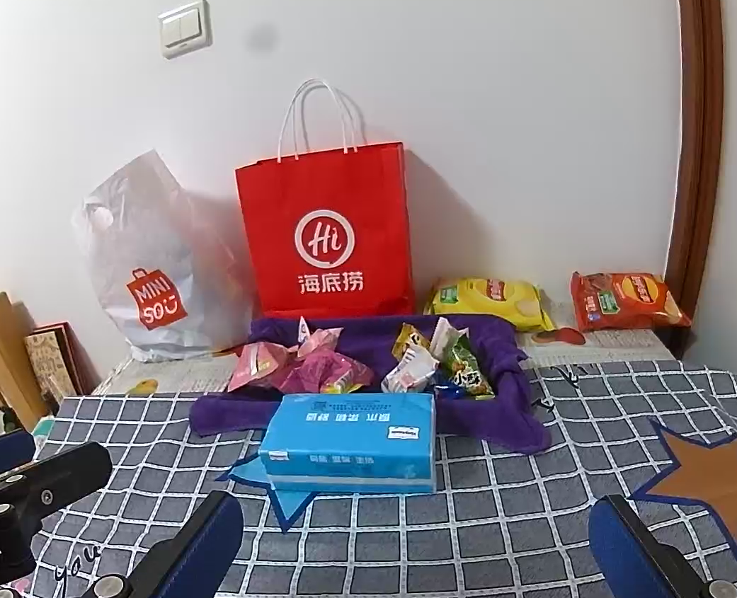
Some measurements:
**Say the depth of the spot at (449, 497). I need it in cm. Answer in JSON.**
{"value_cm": 35.4}

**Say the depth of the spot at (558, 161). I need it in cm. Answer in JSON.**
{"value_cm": 61.4}

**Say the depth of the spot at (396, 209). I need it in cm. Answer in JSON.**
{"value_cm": 57.1}

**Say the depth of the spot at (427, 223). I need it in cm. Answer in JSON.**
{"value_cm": 68.6}

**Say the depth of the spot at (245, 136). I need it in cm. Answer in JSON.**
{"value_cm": 64.7}

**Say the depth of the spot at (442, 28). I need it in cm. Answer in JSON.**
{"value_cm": 54.7}

